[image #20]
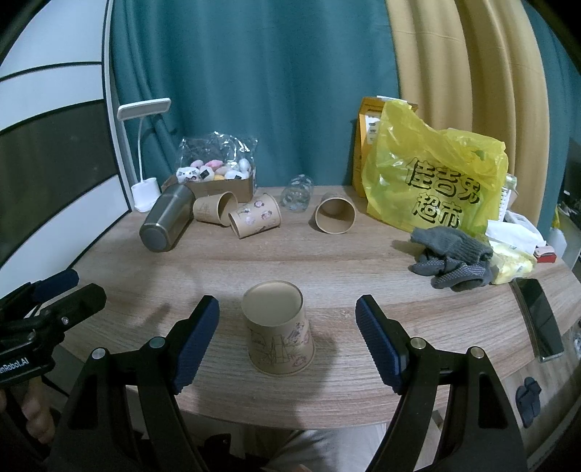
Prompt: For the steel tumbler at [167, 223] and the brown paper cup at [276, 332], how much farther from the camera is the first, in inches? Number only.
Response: 8.2

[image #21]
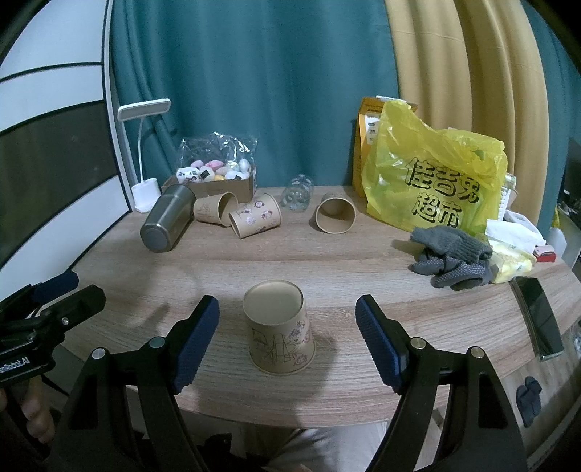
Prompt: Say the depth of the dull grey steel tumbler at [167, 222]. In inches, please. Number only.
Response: 14.7

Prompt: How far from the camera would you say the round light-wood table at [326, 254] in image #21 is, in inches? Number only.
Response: 14.4

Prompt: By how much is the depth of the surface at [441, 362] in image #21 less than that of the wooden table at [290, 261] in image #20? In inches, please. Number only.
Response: 11.7

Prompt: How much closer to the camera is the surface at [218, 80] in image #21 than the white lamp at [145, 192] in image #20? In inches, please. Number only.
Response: 3.9

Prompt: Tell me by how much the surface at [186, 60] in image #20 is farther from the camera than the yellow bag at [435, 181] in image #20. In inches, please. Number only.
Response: 2.4

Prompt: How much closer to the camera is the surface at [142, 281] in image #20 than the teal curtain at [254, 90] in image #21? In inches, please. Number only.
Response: 7.3

